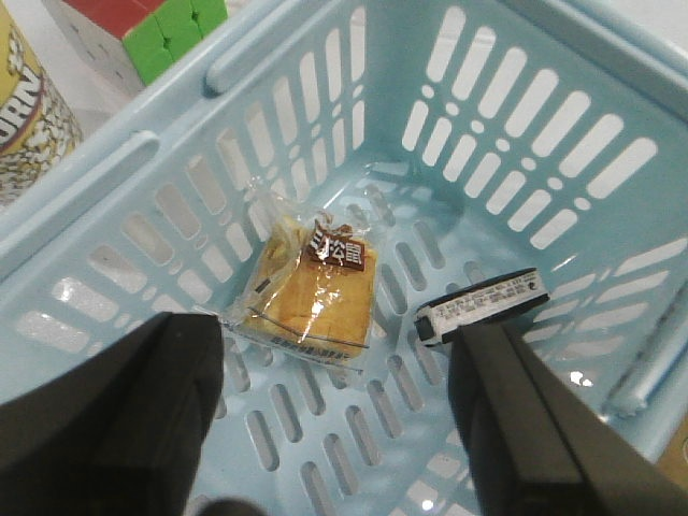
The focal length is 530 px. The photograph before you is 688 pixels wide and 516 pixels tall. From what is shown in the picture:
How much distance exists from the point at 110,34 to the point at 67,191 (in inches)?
7.17

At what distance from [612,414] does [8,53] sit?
0.339m

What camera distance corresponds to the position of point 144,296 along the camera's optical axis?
280mm

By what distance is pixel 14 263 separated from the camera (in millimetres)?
199

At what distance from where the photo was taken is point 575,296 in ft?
1.017

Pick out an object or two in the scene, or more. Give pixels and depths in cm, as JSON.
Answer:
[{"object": "bread", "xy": [313, 296], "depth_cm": 30.8}, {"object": "tissue", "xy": [483, 310], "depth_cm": 31.7}]

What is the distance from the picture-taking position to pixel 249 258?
1.183ft

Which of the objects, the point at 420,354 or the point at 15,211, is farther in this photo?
the point at 420,354

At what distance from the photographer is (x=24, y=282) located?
0.206 meters

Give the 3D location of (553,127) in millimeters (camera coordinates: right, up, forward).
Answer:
(110, 56, 280)

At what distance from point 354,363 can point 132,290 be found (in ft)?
0.506

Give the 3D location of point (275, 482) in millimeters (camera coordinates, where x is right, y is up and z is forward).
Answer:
(-43, -155, 331)

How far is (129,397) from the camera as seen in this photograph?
8.5cm

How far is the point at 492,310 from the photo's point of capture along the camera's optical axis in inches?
12.49

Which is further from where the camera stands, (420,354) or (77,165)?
(420,354)

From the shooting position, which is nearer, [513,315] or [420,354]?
[513,315]

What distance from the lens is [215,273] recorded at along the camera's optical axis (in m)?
0.335

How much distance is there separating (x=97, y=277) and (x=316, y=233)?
12.0cm
